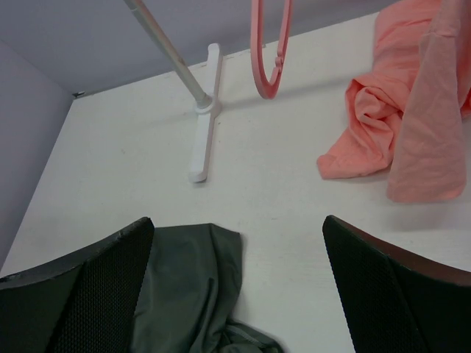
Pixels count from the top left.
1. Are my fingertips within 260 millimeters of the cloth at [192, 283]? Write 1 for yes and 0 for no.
0
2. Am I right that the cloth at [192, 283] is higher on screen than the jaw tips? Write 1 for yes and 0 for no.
0.
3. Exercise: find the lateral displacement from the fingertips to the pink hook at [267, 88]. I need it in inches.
1.0 inches to the right.
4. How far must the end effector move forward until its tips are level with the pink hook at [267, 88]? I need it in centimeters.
14.8 centimeters.
